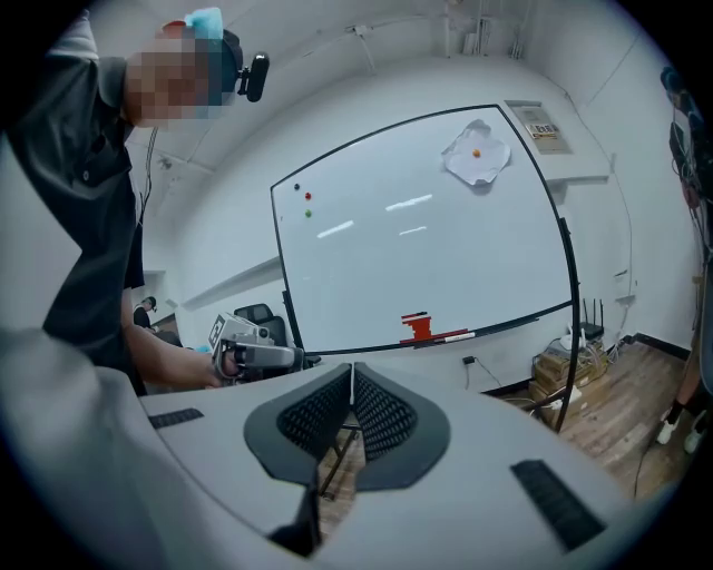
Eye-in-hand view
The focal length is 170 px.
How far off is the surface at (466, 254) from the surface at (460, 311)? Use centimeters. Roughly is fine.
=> The 3D distance between the surface at (460, 311) and the surface at (466, 254) comes to 21 cm.
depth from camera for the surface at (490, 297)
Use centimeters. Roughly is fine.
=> The surface at (490, 297) sits 53 cm from the camera.
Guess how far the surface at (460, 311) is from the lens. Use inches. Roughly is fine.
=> The surface at (460, 311) appears at a camera distance of 23 in.
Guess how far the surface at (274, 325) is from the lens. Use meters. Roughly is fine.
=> Along the camera's viewing axis, the surface at (274, 325) is 1.54 m out.
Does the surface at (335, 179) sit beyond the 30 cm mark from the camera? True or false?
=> true
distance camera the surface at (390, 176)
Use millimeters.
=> The estimated depth of the surface at (390, 176) from the camera is 627 mm.
